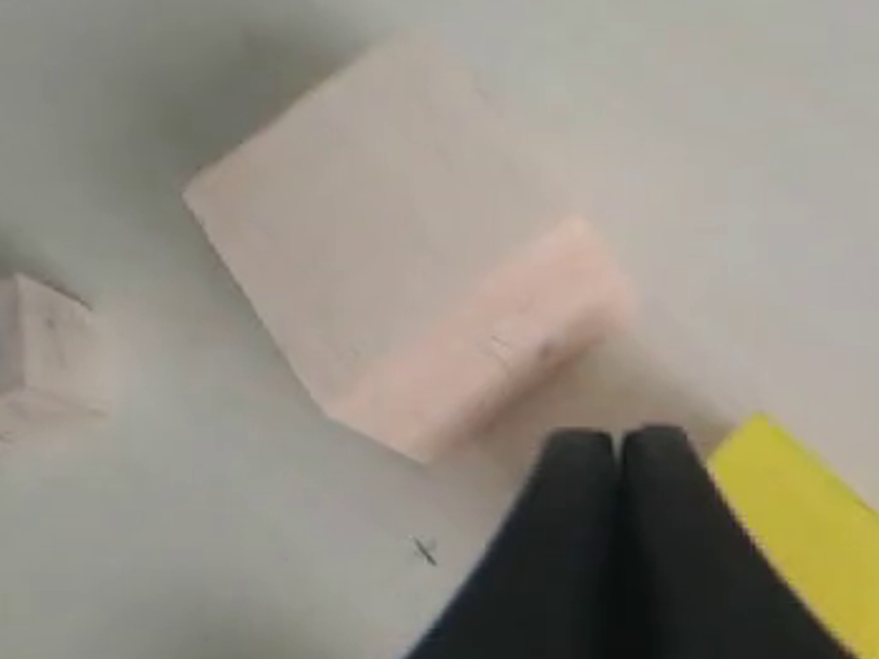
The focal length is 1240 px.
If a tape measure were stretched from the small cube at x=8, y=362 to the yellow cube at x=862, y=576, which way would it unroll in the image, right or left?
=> Right
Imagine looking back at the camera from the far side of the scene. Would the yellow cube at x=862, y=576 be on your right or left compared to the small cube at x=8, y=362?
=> Left
